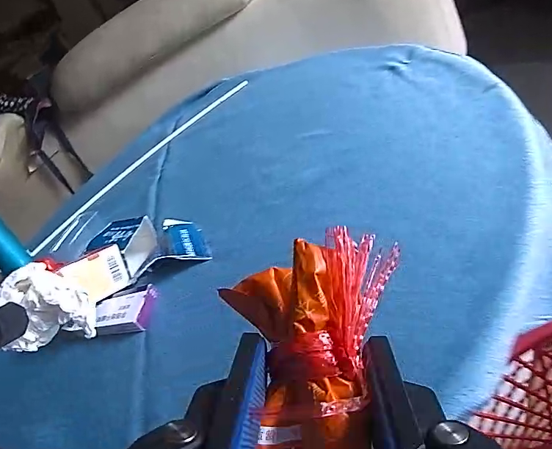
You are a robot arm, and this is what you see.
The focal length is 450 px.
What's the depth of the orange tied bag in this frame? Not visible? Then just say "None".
108 mm.
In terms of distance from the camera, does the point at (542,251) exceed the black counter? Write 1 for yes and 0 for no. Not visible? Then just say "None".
None
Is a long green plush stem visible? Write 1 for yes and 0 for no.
0
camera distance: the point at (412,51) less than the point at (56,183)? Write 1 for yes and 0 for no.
1
